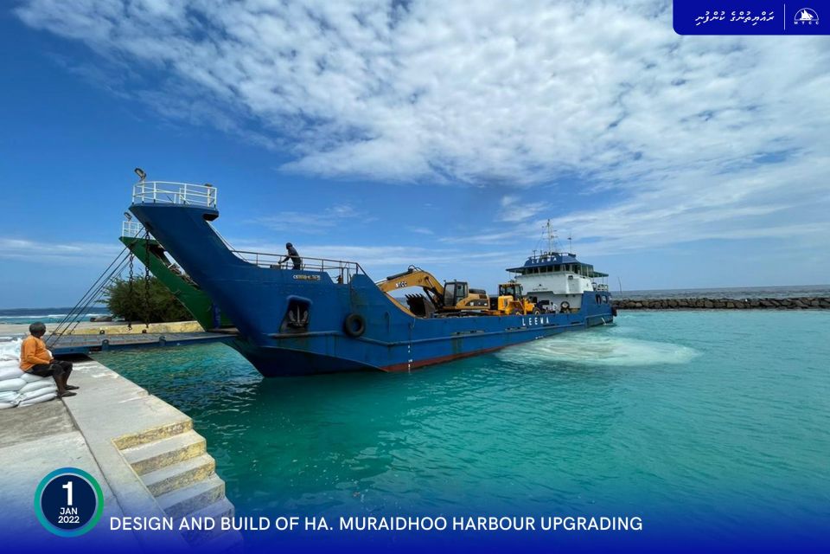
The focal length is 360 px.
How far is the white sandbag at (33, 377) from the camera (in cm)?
538.7
